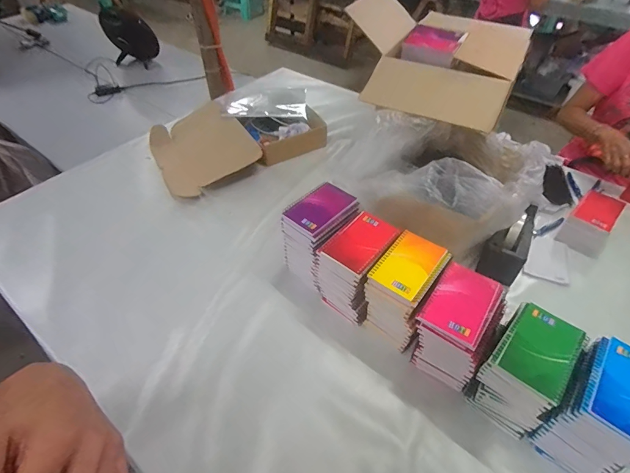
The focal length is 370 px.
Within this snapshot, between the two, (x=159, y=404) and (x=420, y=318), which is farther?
(x=159, y=404)

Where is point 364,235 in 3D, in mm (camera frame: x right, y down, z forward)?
(89, -2, 665)

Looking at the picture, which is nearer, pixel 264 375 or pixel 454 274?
pixel 454 274

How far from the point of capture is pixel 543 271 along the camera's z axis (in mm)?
828

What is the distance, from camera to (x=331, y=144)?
3.870 feet

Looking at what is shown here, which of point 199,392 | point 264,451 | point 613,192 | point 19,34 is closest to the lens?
point 264,451

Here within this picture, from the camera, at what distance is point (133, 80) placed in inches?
76.48

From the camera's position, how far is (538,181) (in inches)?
32.34

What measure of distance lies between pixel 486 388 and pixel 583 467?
0.175m

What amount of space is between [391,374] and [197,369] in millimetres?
362

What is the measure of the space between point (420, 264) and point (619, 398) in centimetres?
30.6

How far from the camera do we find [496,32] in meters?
1.017

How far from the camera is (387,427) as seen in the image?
60.2cm

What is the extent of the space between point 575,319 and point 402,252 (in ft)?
1.350

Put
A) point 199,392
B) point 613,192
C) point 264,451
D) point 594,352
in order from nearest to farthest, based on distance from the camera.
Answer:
point 594,352, point 264,451, point 199,392, point 613,192

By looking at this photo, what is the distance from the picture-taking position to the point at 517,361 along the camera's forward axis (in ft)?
1.671

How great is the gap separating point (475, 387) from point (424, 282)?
0.181 meters

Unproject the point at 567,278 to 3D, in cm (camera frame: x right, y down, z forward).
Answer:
(55.5, 9.2, 81.0)

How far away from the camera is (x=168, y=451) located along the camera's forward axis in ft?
1.956

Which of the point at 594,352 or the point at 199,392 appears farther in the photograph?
the point at 199,392

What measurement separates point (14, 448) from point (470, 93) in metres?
0.929

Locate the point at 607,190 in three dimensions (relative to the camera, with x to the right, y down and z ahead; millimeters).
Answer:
(797, -124, 1006)

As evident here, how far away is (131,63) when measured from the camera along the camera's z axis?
2.015 metres
